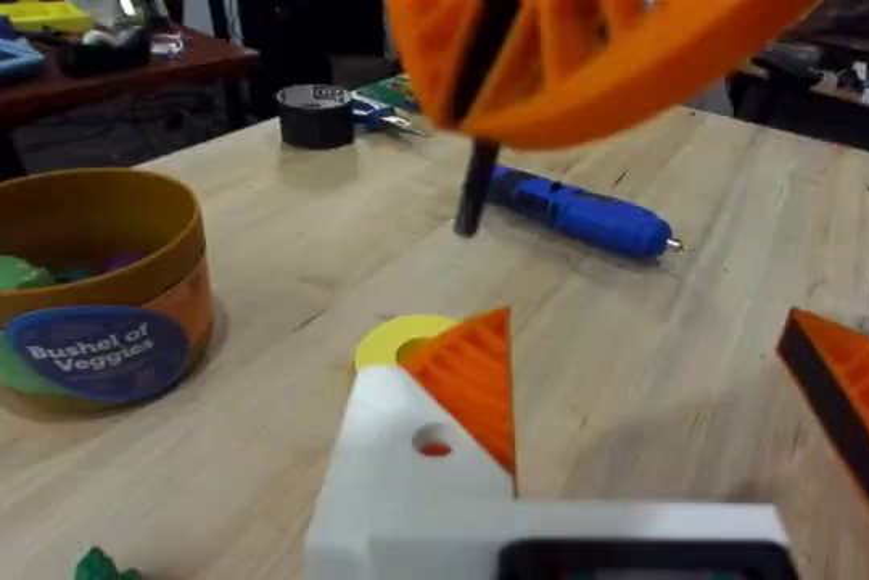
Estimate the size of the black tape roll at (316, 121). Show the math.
Real size ~ 7.8 cm
Edges: (280, 117), (351, 117)
Size in pixels = 351 - 280 = 71 px
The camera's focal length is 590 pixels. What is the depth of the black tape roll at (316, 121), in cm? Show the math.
Depth = focal length * real size / size in pixels = 590 * 7.8 / 71 = 64.8 cm
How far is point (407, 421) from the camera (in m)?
0.139
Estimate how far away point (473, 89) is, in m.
0.091
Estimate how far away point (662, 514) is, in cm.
10.5
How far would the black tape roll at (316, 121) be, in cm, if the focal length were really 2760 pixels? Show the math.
Depth = focal length * real size / size in pixels = 2760 * 7.8 / 71 = 303.2 cm
